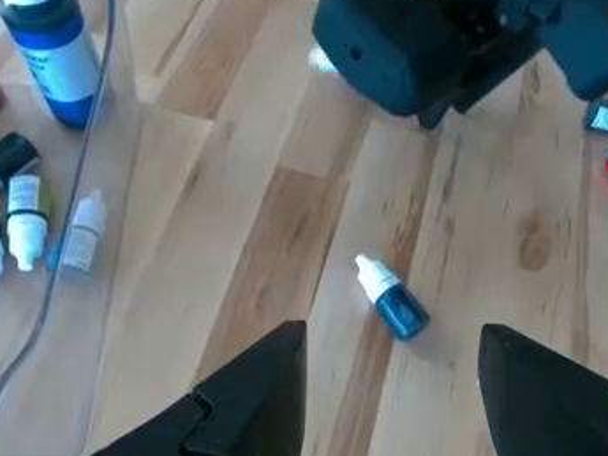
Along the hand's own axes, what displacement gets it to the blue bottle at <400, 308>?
right 1.4 centimeters, down 6.7 centimeters, forward 16.0 centimeters
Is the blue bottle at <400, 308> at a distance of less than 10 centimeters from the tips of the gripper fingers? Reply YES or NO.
NO
